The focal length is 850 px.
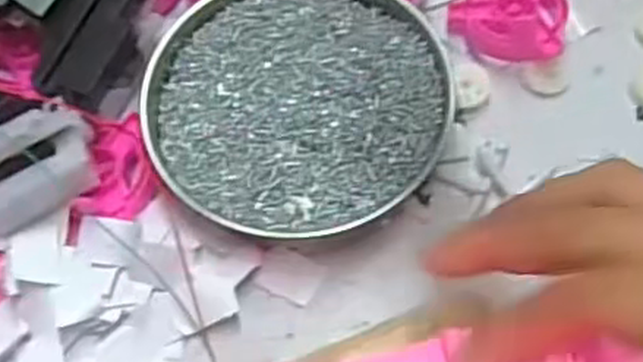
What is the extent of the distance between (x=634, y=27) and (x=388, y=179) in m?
0.145

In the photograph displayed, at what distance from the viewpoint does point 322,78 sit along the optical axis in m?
0.399

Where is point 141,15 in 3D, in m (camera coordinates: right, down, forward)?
(-0.087, -0.079, 0.408)

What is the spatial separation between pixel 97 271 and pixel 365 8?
0.577ft

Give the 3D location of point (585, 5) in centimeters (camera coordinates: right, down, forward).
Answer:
(12.8, -8.5, 42.0)

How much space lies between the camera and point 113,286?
1.190 feet

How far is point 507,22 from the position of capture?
389 millimetres

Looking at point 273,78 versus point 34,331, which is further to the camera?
point 273,78

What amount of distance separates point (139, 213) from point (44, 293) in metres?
0.054

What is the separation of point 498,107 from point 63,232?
0.680 ft

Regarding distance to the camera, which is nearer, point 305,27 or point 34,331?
point 34,331

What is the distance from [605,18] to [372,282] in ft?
0.566

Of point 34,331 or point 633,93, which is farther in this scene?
point 633,93

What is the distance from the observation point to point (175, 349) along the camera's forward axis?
1.185 feet

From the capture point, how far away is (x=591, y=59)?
409mm

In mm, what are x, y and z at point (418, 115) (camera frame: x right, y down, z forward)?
(43, -29, 379)

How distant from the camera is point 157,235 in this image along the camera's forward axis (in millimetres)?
376

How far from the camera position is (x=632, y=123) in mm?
393

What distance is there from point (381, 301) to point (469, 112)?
10.0 cm

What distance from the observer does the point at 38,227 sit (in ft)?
1.220

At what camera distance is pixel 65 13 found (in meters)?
0.396
